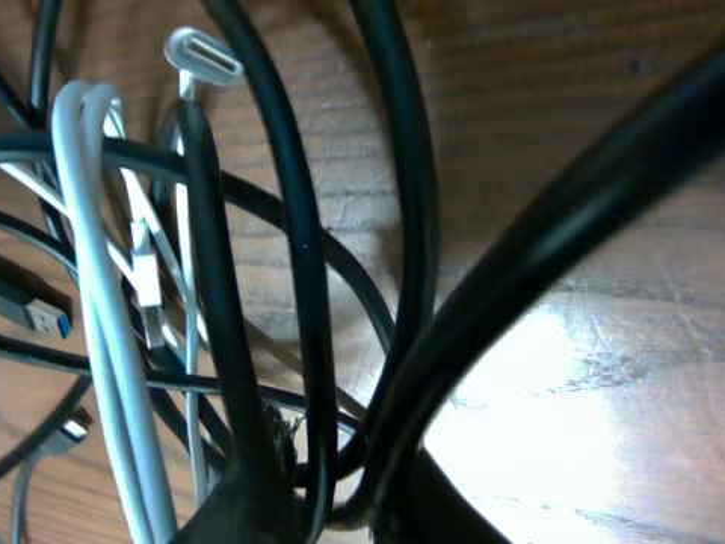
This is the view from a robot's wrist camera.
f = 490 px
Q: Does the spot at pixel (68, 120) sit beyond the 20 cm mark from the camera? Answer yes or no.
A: No
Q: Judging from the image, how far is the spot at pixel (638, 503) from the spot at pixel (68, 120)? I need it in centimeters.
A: 15.2 cm
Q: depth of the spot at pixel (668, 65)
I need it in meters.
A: 0.091 m
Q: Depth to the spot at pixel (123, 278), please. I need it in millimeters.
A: 142 mm
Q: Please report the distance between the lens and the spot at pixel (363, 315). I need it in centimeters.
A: 12.7 cm
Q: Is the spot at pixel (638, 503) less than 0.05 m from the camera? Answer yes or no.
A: No
